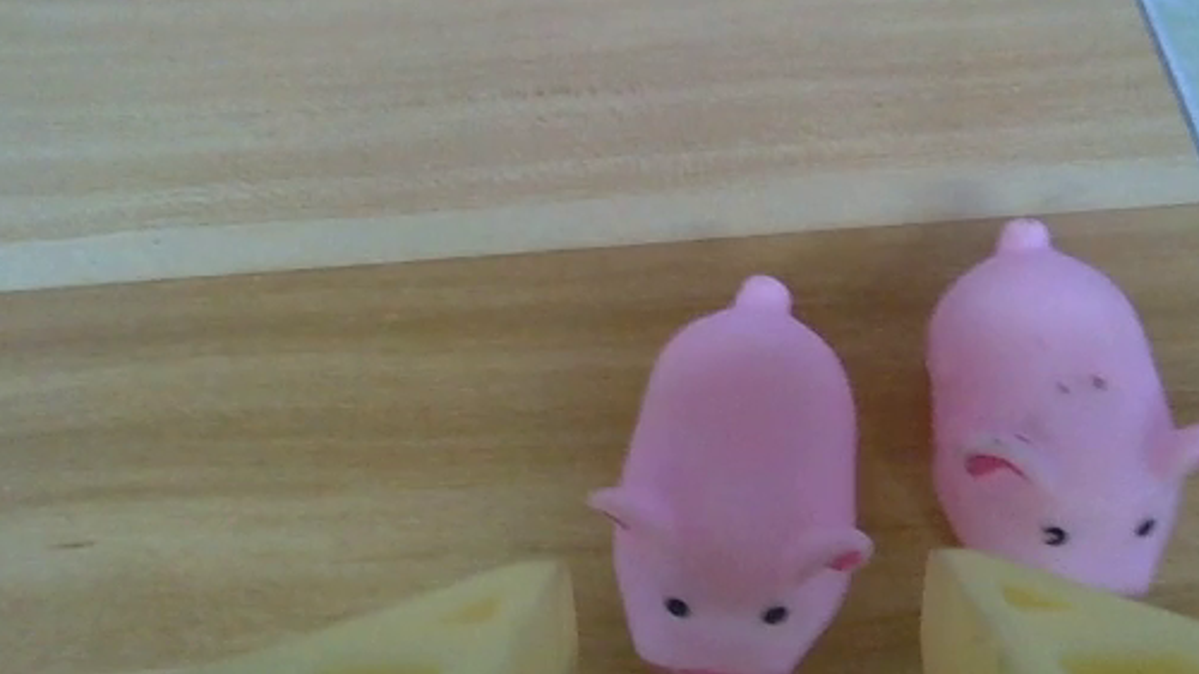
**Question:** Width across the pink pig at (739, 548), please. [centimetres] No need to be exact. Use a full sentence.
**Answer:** In reality, the pink pig at (739, 548) is 3 cm wide.

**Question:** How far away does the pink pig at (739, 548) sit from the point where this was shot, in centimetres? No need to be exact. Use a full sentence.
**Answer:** The pink pig at (739, 548) appears at a camera distance of 11 cm.

